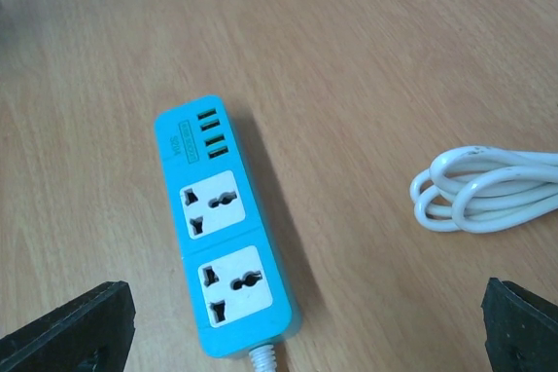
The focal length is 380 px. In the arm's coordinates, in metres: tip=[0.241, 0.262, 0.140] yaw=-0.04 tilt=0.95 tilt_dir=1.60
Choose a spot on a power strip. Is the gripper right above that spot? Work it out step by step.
Power strip: at (245, 310)
Spot straight below the gripper: (329, 340)
Error right in the picture ≈ -0.042 m
Error up in the picture ≈ 0.012 m
Picture right, in the arm's axes = (cos(yaw), sin(yaw)) = (cos(-0.04), sin(-0.04)) = (0.999, -0.040)
Picture up, in the arm's axes = (-sin(yaw), cos(yaw)) = (0.040, 0.999)
Move = error right × picture right + error up × picture up = -0.042 × (0.999, -0.040) + 0.012 × (0.040, 0.999) = (-0.041, 0.014) m
Target = tip + move = (0.241, 0.262) + (-0.041, 0.014) = (0.200, 0.276) m
Distance to move = √((-0.041)² + 0.014²) = 0.043 m
Lined up (within 0.02 m)? 0.043 ≥ 0.02, so no
